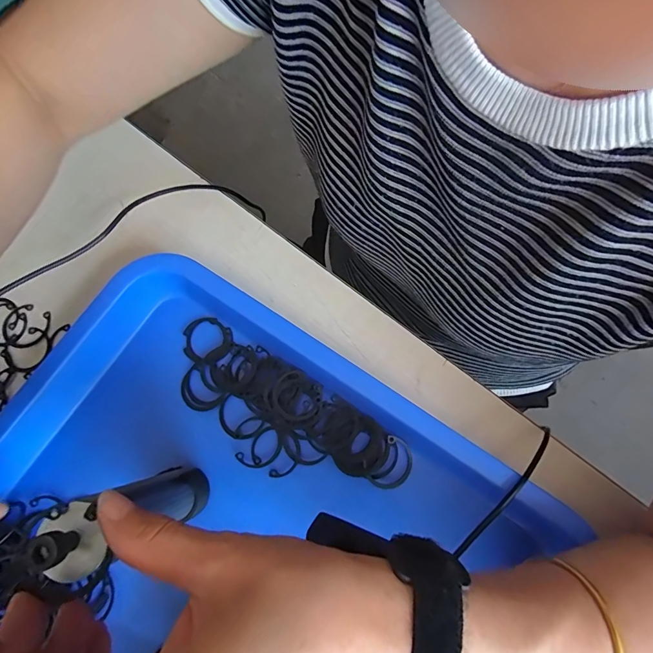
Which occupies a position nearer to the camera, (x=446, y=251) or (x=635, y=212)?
(x=635, y=212)

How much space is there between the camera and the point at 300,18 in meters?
0.20

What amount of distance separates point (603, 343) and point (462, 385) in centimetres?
10.5

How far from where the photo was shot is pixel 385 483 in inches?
11.01

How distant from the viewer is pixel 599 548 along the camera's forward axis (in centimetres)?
22.0

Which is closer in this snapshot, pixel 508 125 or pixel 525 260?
pixel 508 125

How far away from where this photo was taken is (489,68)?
5.95 inches

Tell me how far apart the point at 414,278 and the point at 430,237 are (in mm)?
39

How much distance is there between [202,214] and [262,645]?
0.31 m

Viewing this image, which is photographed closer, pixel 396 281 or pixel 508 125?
pixel 508 125

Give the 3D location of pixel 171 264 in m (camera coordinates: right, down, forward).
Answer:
(-0.115, -0.046, 0.293)

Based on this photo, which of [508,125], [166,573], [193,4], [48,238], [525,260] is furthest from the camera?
[48,238]

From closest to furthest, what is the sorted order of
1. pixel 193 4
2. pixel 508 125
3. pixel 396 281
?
1. pixel 508 125
2. pixel 193 4
3. pixel 396 281

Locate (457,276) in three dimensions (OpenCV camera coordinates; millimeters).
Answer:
(79, -30, 237)

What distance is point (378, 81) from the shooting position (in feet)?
0.61

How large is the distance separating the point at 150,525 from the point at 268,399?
144mm

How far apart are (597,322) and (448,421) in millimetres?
121

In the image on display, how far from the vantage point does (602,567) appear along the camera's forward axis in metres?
0.20

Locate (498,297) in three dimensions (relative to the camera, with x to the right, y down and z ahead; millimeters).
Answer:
(96, -16, 219)

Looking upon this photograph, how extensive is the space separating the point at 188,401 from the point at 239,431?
1.78 inches

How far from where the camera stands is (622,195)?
149mm

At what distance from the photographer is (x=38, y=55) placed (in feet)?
0.75

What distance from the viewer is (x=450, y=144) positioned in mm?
182
